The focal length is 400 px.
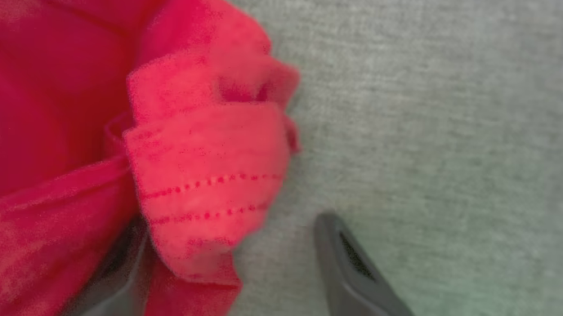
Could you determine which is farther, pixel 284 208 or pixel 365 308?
pixel 284 208

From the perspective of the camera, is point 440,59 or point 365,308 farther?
point 440,59

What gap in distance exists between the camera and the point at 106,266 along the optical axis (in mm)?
80

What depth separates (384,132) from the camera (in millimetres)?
99

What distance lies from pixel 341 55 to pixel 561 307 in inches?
2.99

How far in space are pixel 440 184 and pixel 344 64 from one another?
3.6 cm

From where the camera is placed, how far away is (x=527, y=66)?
9.9 centimetres

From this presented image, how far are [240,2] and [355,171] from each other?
52mm

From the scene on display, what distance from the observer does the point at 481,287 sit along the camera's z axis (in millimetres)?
94

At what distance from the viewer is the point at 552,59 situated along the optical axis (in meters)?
0.100

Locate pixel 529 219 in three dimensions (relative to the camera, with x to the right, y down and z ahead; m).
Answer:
(0.055, 0.014, 0.095)

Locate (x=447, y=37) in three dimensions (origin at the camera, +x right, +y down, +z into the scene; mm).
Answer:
(38, -28, 101)

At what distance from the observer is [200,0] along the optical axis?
0.313 ft

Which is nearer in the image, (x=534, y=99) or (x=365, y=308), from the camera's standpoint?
(x=365, y=308)

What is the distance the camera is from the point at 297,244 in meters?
0.097

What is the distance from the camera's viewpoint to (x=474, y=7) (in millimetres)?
102

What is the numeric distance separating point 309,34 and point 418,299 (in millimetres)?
68

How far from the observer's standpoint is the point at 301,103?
10.1cm

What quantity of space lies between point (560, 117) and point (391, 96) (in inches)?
1.45

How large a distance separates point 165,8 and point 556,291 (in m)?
0.111

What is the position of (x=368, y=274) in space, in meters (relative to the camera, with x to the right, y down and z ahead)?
(0.018, 0.024, 0.084)
